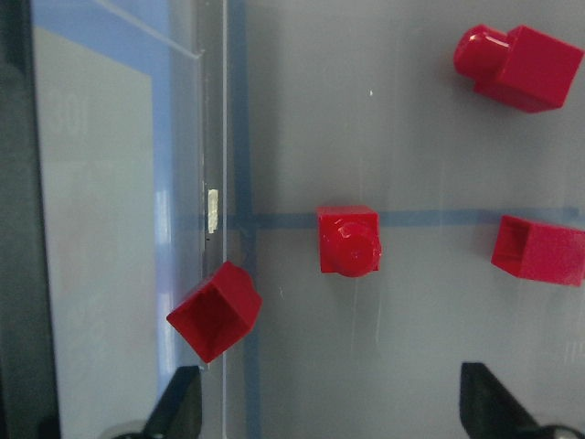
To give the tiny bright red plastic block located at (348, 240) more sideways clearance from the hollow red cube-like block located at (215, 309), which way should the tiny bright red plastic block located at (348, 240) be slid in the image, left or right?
Right
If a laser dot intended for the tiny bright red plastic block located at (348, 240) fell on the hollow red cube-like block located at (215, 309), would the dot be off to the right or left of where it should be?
Left
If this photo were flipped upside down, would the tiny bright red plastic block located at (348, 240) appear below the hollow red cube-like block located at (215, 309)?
Yes
